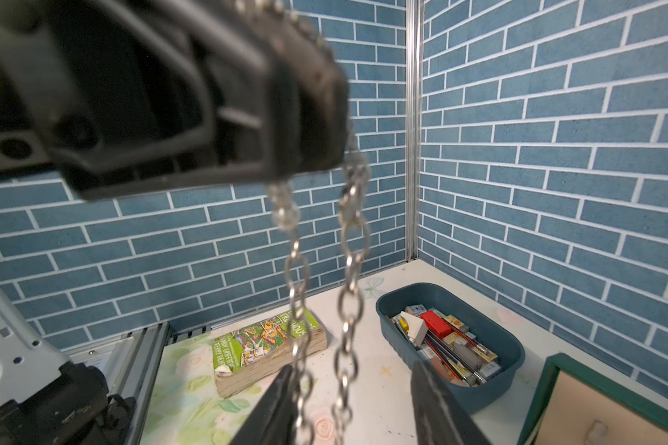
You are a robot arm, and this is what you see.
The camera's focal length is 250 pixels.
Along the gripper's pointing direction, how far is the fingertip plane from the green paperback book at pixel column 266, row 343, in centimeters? 27.4cm.
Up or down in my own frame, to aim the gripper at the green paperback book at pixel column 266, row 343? Down.
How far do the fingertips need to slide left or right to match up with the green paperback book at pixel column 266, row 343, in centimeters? 16.1cm left.
